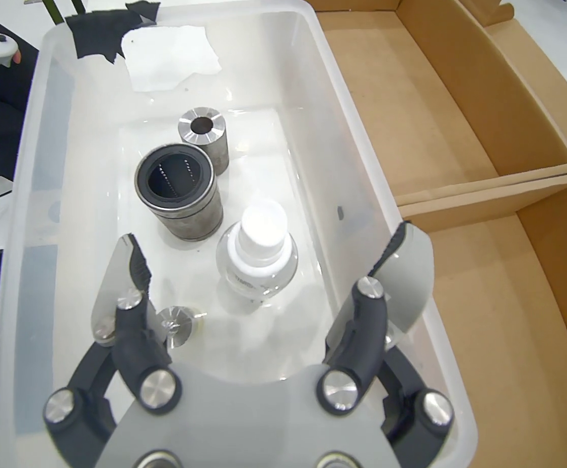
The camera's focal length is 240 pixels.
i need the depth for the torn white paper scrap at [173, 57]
About 18.1 cm
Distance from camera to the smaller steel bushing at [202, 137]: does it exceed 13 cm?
Yes
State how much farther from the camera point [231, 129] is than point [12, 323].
About 15.4 cm
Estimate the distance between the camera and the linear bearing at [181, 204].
About 14.3 cm
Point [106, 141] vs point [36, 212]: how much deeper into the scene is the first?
About 10.4 cm
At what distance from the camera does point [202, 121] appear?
About 18.7 cm
